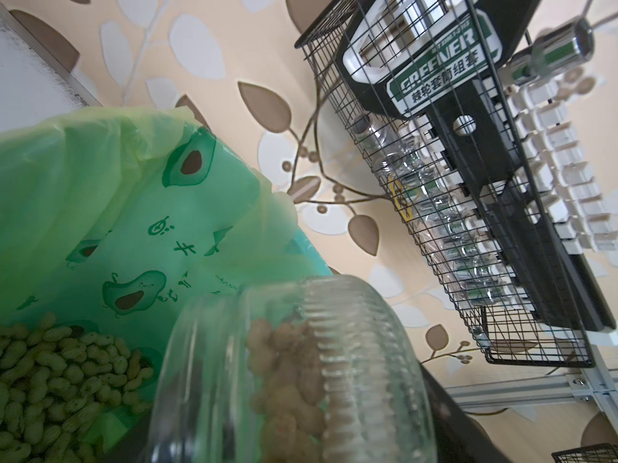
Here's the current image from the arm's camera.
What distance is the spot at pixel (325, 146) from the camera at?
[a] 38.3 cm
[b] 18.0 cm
a
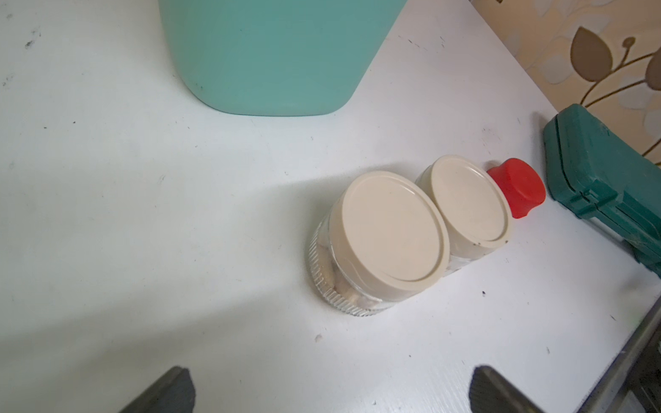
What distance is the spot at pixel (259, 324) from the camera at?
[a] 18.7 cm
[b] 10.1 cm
a
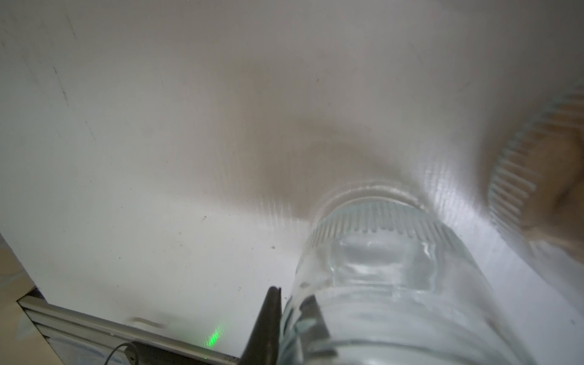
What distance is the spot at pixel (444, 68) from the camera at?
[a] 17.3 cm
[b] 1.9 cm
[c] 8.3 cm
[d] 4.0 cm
c
